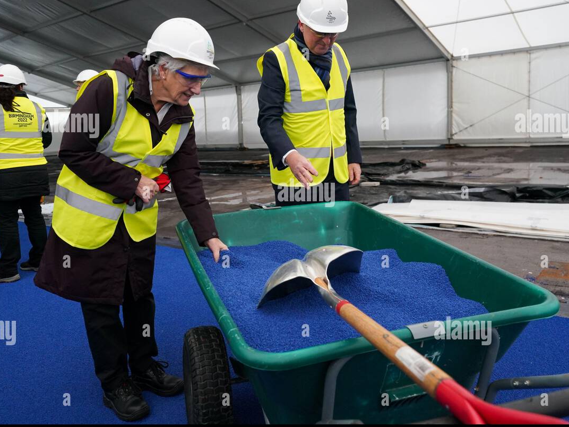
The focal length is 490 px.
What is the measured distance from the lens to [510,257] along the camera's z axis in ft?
10.5

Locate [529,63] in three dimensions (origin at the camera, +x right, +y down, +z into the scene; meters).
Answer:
(5.95, -3.64, 11.67)

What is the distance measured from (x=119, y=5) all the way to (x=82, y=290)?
1121 cm

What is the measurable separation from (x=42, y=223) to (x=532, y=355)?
3.43 meters

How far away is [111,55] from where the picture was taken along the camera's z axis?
14.7 m

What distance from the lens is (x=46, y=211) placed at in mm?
6102

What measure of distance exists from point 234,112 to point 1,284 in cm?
1486

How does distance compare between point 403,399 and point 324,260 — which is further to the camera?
point 324,260

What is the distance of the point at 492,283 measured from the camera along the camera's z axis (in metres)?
1.44

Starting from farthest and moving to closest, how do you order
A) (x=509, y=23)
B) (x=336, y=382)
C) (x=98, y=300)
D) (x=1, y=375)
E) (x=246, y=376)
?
(x=509, y=23), (x=1, y=375), (x=98, y=300), (x=246, y=376), (x=336, y=382)

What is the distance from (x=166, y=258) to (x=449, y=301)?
2.75 m

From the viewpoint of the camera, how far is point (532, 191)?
4.97 m

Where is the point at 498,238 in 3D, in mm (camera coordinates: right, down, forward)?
(1633, 188, 3659)

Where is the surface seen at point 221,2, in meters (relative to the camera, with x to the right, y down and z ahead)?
(-1.35, -4.54, 10.66)

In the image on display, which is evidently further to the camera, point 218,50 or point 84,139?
point 218,50

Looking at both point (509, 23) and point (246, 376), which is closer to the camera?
point (246, 376)

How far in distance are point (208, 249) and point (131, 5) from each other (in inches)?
425

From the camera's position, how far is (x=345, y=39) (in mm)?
12544

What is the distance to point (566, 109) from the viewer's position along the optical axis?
1135 centimetres

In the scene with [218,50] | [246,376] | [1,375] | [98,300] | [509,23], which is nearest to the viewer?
[246,376]

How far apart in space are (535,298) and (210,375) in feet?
3.12

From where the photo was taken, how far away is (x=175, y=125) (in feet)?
5.71

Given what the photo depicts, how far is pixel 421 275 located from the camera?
5.42 ft
